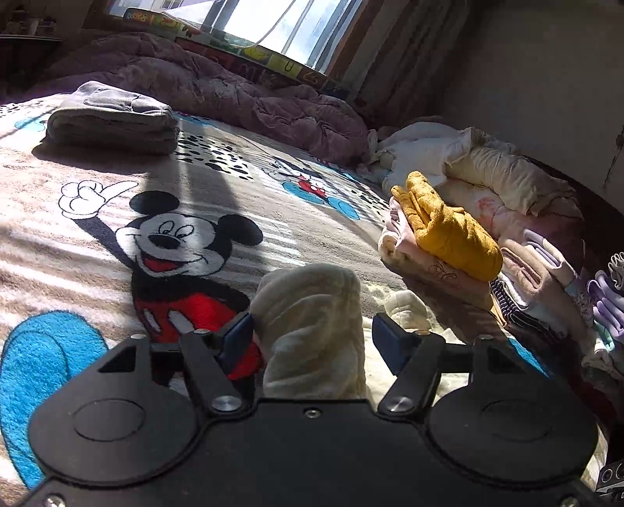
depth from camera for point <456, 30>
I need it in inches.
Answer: 53.3in
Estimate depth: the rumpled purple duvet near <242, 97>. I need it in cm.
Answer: 111.2cm
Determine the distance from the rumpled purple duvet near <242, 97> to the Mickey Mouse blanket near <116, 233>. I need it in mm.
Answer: 1112mm
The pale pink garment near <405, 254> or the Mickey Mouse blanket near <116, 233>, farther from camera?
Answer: The pale pink garment
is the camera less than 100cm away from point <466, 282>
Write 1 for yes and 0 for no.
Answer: 1
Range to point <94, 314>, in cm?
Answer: 14.3cm
